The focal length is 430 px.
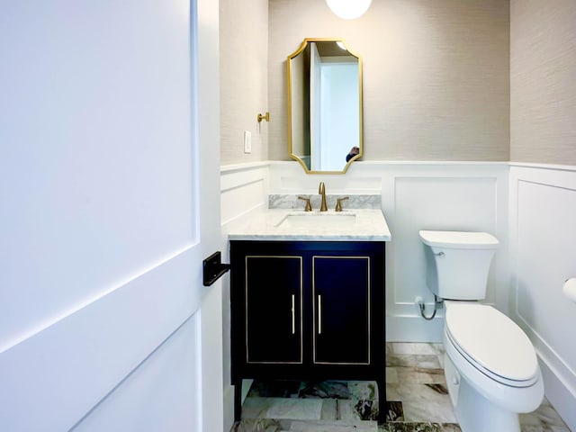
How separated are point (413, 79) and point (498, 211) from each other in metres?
0.95

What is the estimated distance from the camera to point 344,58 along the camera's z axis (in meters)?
2.62

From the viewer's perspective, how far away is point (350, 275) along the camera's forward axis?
1.84 m

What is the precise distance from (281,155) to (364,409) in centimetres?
152

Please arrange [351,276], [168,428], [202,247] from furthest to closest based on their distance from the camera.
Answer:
1. [351,276]
2. [202,247]
3. [168,428]

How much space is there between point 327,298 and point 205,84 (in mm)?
1175

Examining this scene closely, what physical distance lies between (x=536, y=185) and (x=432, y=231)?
602 millimetres

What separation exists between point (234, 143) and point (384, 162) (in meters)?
1.10

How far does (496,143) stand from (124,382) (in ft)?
8.43

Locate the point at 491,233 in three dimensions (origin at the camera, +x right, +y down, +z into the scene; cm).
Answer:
(124, 11, 265)

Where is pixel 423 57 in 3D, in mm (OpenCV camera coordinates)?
(812, -952, 2605)

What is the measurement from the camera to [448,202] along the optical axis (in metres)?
2.67

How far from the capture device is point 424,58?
261 cm

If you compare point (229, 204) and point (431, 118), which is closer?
point (229, 204)

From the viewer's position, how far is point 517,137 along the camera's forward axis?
8.23ft

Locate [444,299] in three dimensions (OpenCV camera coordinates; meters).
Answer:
(0.86, 0.46, 2.40)

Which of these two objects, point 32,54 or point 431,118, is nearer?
point 32,54

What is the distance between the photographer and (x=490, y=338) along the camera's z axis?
1.74 m

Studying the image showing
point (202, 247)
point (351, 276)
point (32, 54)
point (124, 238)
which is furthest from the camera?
point (351, 276)

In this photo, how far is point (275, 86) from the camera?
2689mm

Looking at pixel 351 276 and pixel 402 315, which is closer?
pixel 351 276

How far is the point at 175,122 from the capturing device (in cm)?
78

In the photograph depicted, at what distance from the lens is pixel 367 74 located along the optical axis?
104 inches
